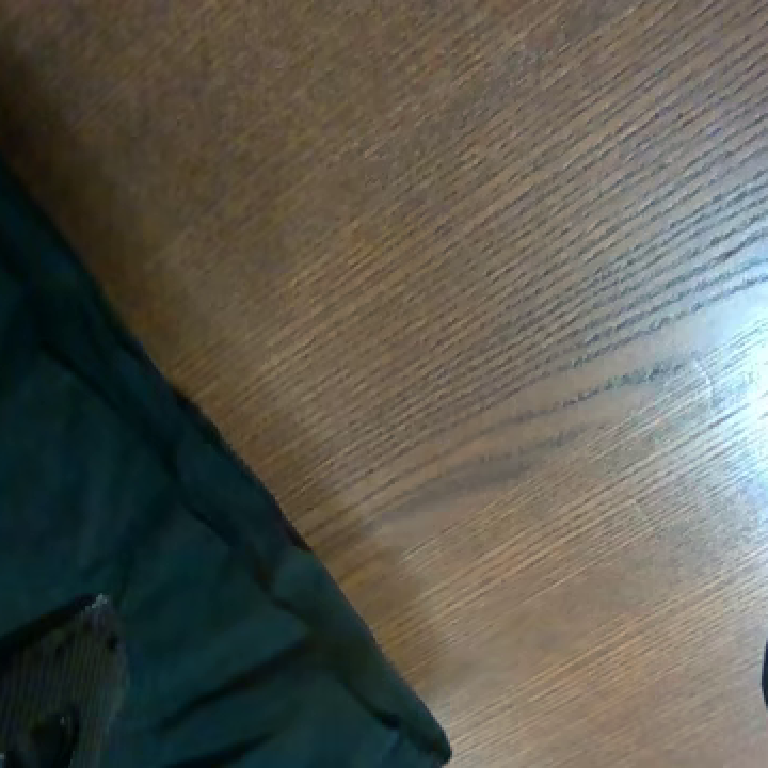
estimated depth of the black garment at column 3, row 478 (centimeters) ... 18.7
side offset from the jaws to the black garment (centimeters; count right as positive) ... -12.0
